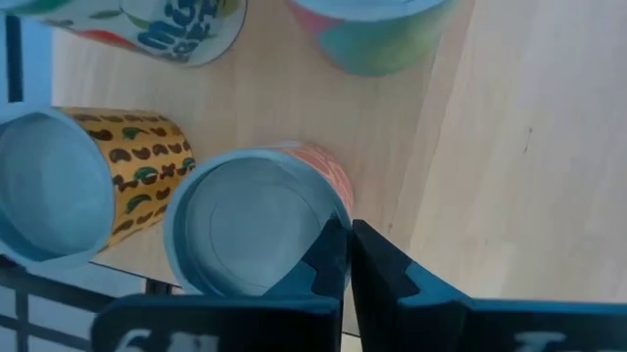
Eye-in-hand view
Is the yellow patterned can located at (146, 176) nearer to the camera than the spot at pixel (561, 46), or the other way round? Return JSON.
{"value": "yellow patterned can located at (146, 176)"}
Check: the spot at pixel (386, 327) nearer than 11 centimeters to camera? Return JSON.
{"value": true}
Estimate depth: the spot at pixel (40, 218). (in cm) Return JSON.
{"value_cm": 12.4}
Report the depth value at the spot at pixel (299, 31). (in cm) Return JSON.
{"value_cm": 14.8}
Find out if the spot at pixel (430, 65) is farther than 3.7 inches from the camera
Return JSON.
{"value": true}
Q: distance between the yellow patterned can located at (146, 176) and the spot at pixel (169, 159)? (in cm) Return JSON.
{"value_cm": 1.9}
